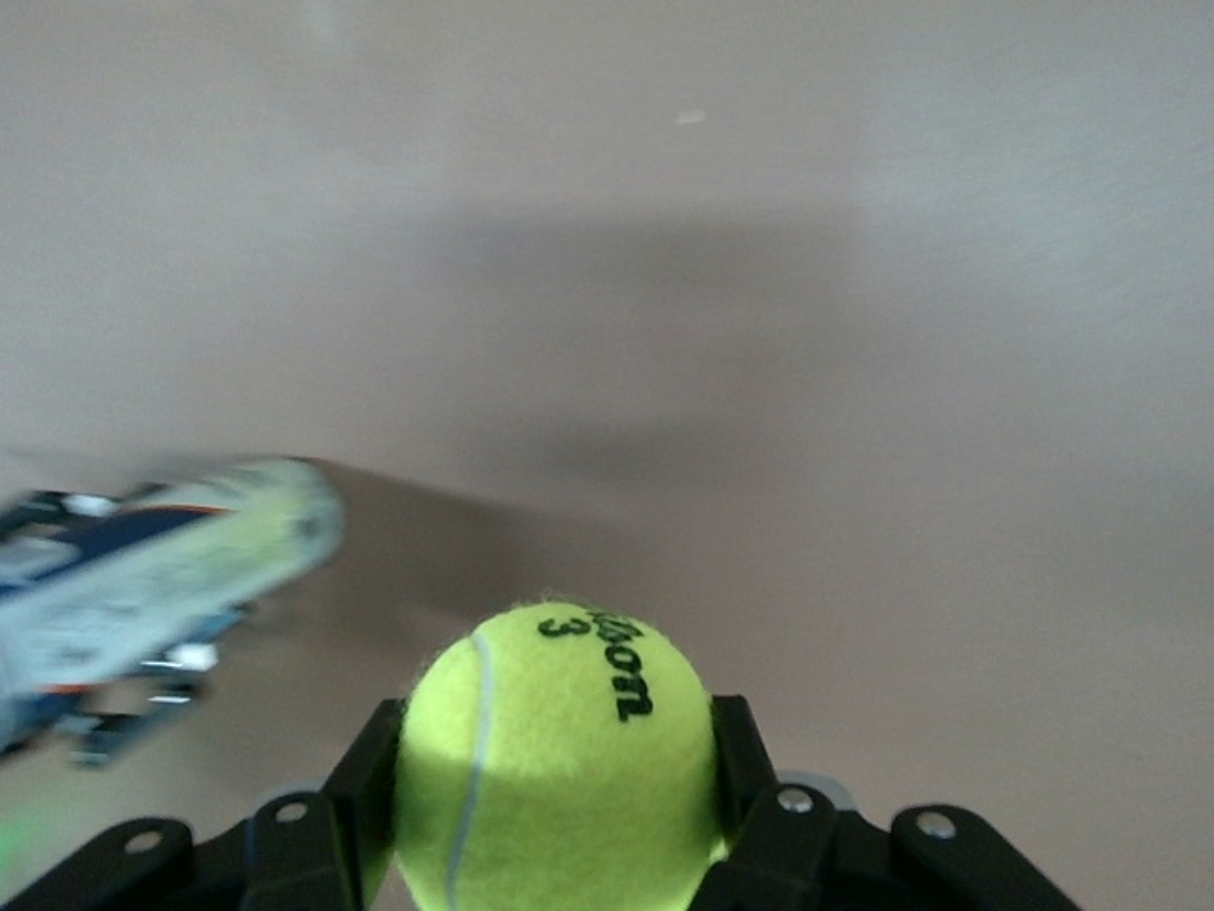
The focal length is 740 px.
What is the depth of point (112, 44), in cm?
41.9
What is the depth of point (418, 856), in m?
0.13
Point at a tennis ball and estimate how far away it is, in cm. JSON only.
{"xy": [558, 760], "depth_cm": 12.4}
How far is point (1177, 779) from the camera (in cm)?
34.7
